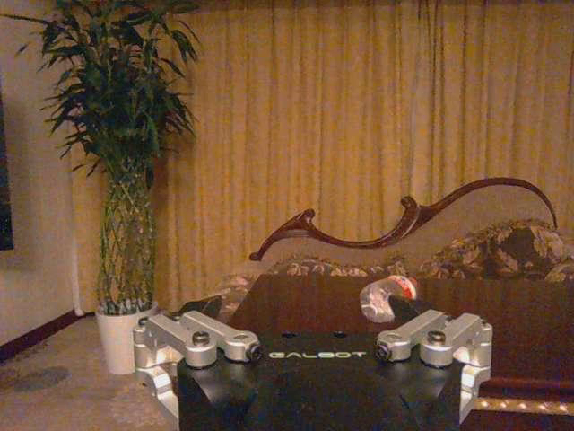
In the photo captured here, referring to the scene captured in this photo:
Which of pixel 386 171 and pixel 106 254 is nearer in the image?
pixel 106 254

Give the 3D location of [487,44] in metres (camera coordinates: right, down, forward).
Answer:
(1.358, -1.200, 2.386)

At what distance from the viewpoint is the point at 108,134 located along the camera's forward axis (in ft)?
5.999

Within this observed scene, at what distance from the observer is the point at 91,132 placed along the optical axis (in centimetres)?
181.5

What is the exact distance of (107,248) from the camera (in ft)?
6.497

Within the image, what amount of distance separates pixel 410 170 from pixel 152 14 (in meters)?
1.862

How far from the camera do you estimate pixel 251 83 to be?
2503mm

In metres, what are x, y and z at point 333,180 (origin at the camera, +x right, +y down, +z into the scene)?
(0.320, -0.289, 2.533)

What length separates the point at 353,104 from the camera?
247.0cm

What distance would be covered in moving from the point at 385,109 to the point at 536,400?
90.15 inches

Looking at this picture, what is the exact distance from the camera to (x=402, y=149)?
96.91 inches

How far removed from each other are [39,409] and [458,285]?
1913 millimetres

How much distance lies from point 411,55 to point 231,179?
4.990 feet

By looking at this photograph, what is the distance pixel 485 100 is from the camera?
2415mm

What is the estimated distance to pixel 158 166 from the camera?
2572 mm

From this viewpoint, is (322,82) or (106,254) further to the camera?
(322,82)

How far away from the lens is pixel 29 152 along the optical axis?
2263mm

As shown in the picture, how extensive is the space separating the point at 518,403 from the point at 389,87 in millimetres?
2355

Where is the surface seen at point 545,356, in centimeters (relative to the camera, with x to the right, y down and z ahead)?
(34.7, 18.3, 47.1)

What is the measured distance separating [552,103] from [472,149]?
60.3 cm

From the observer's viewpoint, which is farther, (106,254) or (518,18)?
(518,18)
